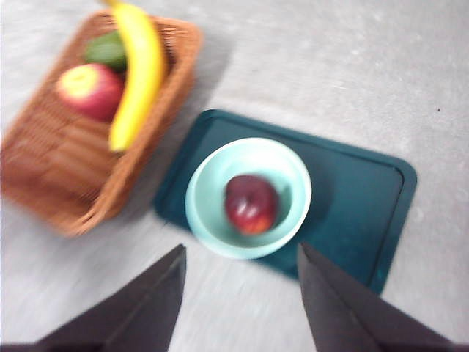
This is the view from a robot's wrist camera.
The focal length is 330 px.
> Scanning the photo from the right edge inward, does the dark maroon plum near x=250, y=203 show up later than the green fruit near x=107, y=51?
No.
> In standard pixel coordinates, does the green fruit near x=107, y=51 have a larger x-coordinate than the dark maroon plum near x=250, y=203?
No.
> Seen through the front of a slide of this image, which side holds the dark tray near x=360, y=195, right or left?
Right.
> Would turning the camera left swing it toward or away from the wicker basket near x=81, y=157?
Toward.
> If one sentence says the wicker basket near x=81, y=157 is not left of centre and another says the wicker basket near x=81, y=157 is not right of centre, which sentence is correct, the second or the first?
The second.
> Pushing it toward the image centre, which direction does the dark tray near x=360, y=195 go: right or left?
Left.
